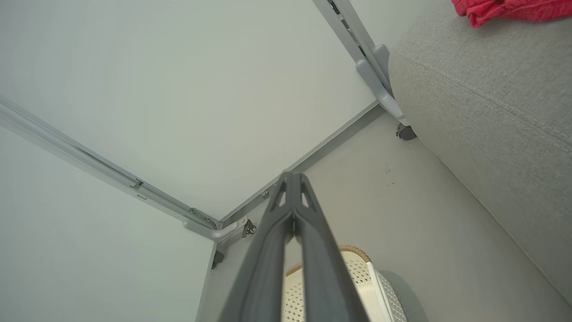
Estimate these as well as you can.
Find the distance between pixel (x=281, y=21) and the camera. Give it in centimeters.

64.0 centimeters or so.

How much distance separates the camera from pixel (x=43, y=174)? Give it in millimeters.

654 millimeters, roughly.

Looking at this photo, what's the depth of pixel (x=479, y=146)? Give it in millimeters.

Looks like 244 millimeters.

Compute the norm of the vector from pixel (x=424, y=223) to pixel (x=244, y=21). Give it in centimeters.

Roughly 72.2 centimeters in a straight line.

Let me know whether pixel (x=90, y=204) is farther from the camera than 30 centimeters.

yes

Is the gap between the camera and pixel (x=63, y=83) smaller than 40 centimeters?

no

